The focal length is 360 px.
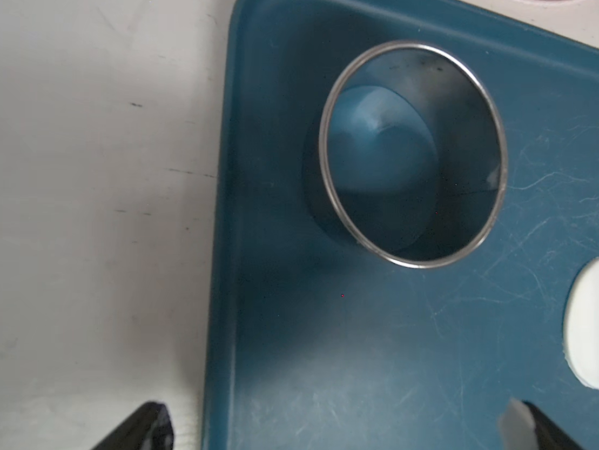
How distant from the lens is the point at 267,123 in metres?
0.139

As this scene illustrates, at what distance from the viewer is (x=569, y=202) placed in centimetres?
18.2

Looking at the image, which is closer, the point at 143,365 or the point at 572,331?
the point at 143,365

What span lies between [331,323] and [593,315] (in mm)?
152

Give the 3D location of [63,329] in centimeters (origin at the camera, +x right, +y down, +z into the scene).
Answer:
(-7.5, 3.1, 12.9)

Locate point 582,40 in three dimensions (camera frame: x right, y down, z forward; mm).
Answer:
(166, -101, 190)

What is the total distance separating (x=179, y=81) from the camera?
13.5 cm

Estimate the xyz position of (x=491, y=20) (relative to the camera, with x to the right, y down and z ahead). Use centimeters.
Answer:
(9.0, -8.9, 15.6)

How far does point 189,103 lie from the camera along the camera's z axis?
136 mm

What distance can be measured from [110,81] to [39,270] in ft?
0.202

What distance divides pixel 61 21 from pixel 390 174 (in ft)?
0.415

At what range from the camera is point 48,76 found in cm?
12.6

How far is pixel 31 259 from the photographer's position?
126 mm

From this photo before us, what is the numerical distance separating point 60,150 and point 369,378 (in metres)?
0.136

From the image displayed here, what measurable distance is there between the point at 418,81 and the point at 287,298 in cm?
9.3

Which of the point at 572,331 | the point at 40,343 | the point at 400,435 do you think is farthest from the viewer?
the point at 572,331

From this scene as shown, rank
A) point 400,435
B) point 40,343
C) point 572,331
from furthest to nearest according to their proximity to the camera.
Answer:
1. point 572,331
2. point 400,435
3. point 40,343

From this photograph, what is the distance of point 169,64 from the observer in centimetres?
13.4

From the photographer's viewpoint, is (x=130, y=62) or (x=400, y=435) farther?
(x=400, y=435)

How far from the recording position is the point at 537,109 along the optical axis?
17.5cm

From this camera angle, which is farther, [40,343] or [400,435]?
[400,435]

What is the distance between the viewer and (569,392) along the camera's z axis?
0.182 metres

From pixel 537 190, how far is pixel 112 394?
0.203 m
